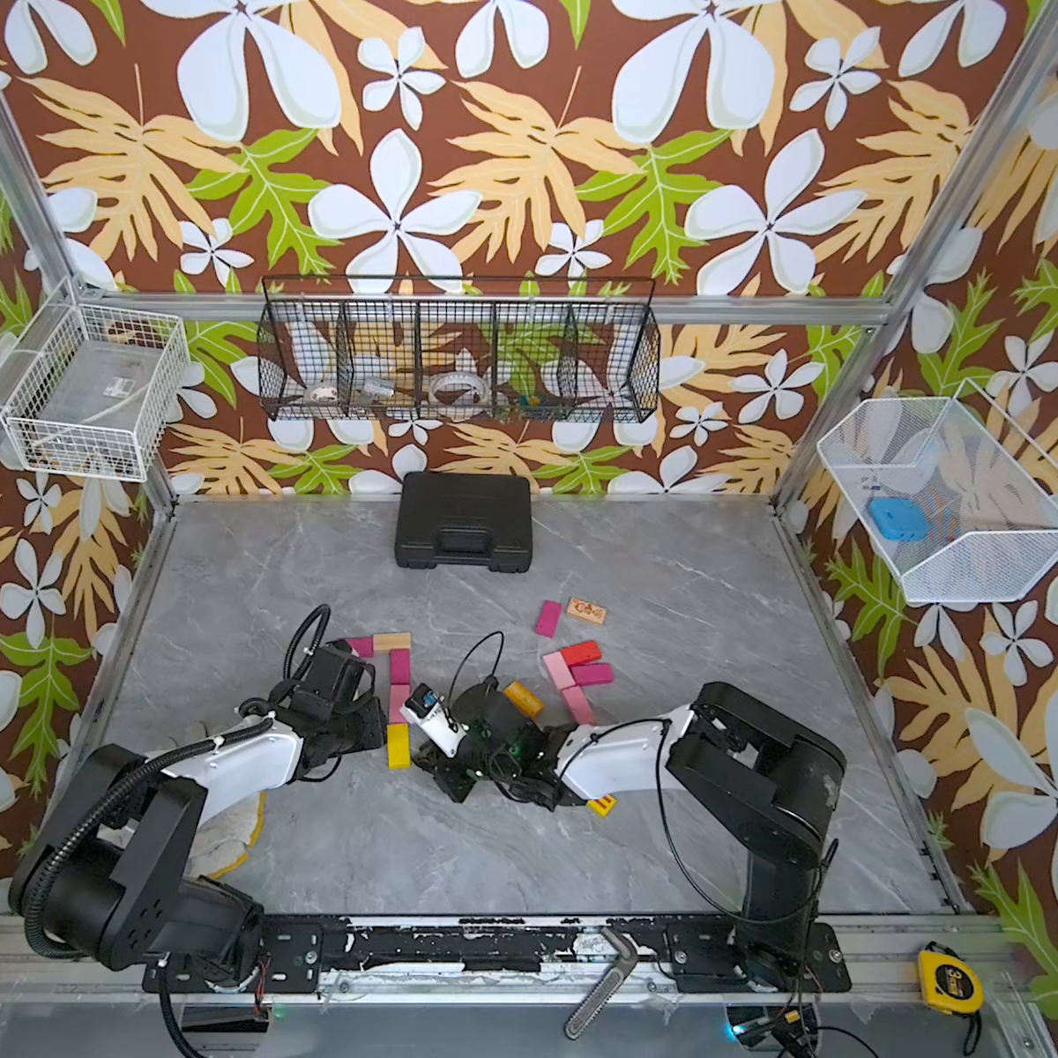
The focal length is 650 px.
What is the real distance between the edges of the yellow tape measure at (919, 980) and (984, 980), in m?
0.066
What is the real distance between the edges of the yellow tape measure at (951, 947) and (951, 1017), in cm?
7.3
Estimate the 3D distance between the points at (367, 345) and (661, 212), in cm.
44.6
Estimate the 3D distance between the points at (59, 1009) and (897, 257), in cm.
144.5
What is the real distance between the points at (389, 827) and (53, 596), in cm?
57.1
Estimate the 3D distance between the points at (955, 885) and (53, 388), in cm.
136.3
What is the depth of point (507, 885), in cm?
81.1
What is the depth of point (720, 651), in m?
1.028
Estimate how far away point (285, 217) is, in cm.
86.2
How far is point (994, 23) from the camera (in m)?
0.712
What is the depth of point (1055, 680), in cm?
70.1
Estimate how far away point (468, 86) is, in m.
0.745
